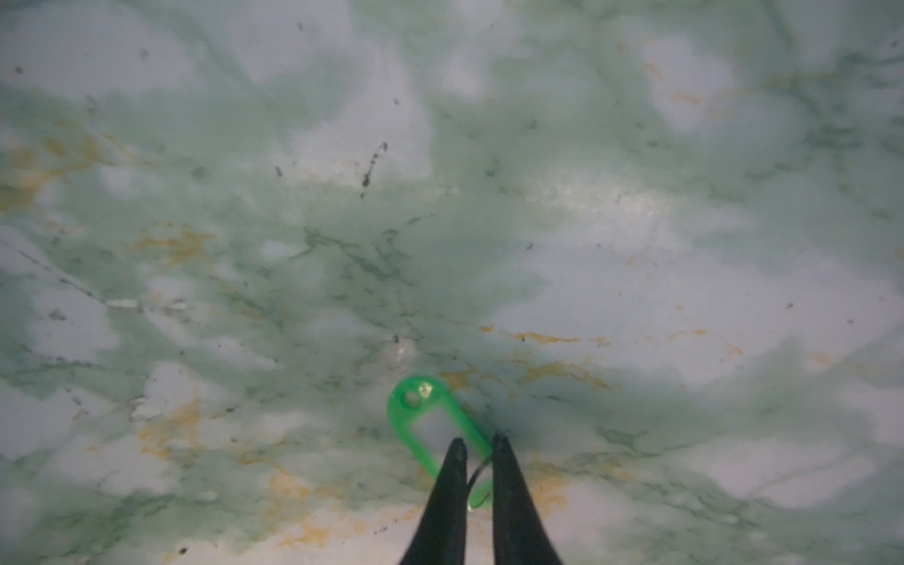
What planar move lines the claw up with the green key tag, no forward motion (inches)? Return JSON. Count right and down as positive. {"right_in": -0.6, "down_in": -0.1}
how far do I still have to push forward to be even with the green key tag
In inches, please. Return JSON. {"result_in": 0.4}
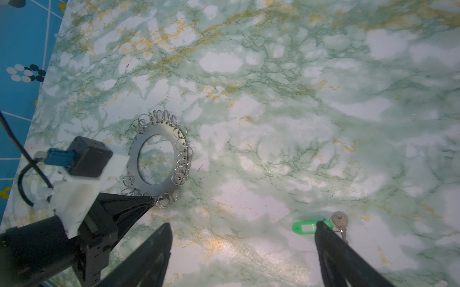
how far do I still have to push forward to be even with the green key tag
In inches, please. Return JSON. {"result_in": 2.9}
